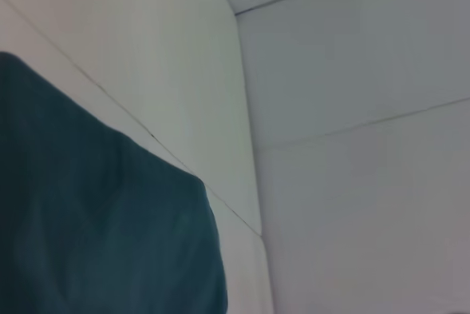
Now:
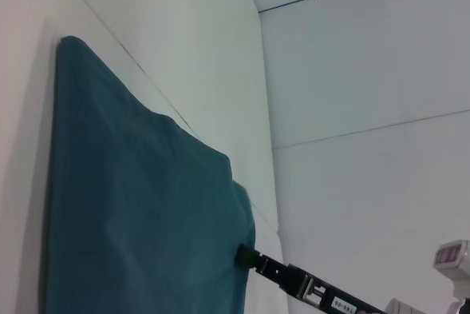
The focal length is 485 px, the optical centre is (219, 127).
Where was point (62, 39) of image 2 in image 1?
out of view
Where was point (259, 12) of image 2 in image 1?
[236, 14]
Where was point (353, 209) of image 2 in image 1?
[336, 210]
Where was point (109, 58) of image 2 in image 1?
[57, 72]
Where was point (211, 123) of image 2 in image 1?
[182, 131]
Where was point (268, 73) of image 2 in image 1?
[248, 75]
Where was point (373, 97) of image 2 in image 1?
[352, 96]
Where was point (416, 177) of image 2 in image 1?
[398, 175]
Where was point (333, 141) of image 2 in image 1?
[314, 142]
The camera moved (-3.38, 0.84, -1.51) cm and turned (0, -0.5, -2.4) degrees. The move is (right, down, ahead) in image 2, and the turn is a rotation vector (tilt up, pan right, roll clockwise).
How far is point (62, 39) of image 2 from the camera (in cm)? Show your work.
Same point in image 1: out of view, so can't triangulate
Depth by eye ~ 35.4 cm
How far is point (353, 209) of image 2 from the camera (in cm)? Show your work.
Same point in image 1: (336, 210)
Lens distortion: small
Corrected for the turn = (336, 210) rotated by (0, 0.5, 2.4) degrees = (337, 215)
Shift in x = 337 - 353 = -16 px
Pixels from centre = 337 - 219 = 118 px
Depth = (focal length * move right - pixels from centre * move ahead) / shift = (485 * (-3.38) - 118 * (-1.51)) / (-16) = (-1639.3 - (-178.18)) / (-16) = -1461.12 / (-16) = 91.3 cm
